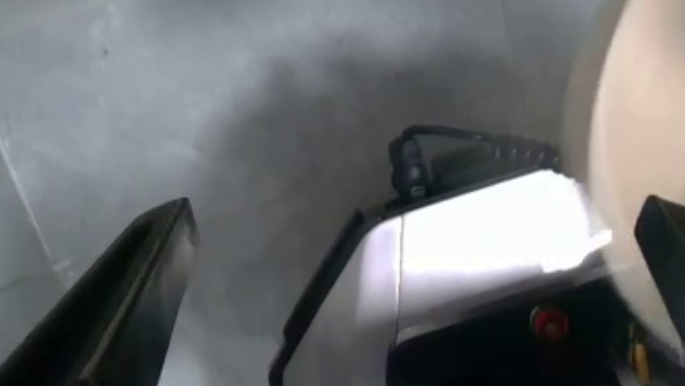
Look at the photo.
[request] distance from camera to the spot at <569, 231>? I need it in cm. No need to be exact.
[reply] 43 cm, roughly.
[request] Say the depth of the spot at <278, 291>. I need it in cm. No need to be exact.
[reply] 69 cm.
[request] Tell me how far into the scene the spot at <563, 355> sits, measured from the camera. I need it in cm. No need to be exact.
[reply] Its depth is about 46 cm.
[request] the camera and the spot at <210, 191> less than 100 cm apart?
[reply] yep
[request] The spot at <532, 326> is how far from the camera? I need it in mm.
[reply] That's 453 mm.
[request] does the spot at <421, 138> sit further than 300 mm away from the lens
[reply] yep
